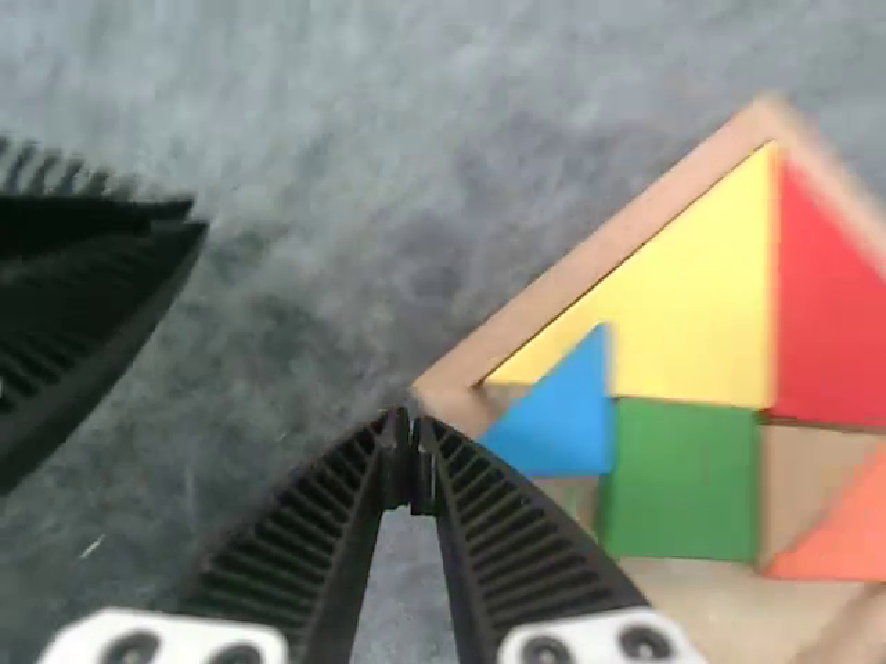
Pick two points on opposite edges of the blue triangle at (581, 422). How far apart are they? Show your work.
Real span ≈ 2.5 cm
Edges: (541, 379), (614, 457)
Span in pixels = √((614 − 541)² + (457 − 379)²) = 107 px
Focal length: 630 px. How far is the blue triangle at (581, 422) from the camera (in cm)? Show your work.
Depth = focal length × real span ÷ span in pixels = 630 × 2.5 ÷ 107 = 14.7 cm
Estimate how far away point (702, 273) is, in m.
0.157
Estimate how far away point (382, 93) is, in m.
0.165
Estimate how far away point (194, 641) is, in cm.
7.2
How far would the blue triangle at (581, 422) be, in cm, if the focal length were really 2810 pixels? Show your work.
Depth = focal length × real span ÷ span in pixels = 2810 × 2.5 ÷ 107 = 65.7 cm
